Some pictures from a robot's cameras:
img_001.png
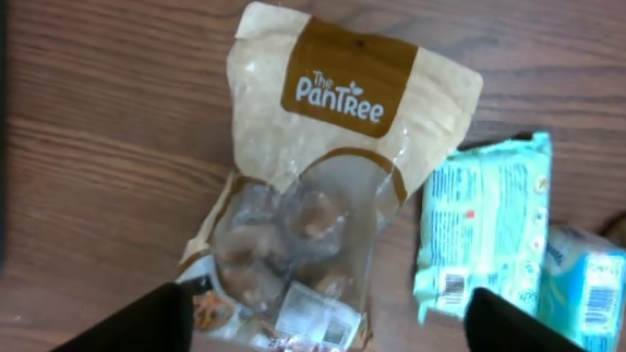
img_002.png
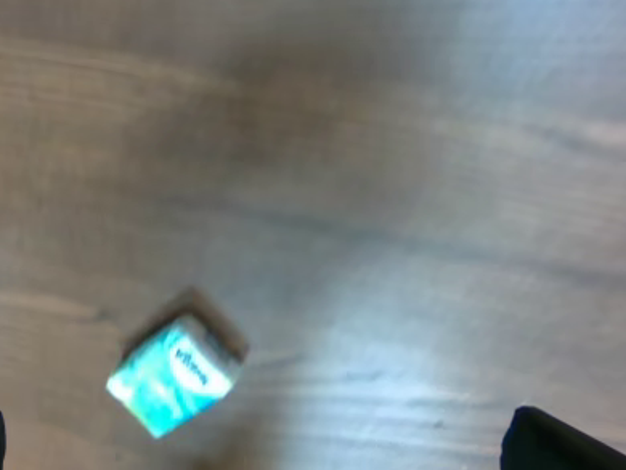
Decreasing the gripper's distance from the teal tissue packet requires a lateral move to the left.
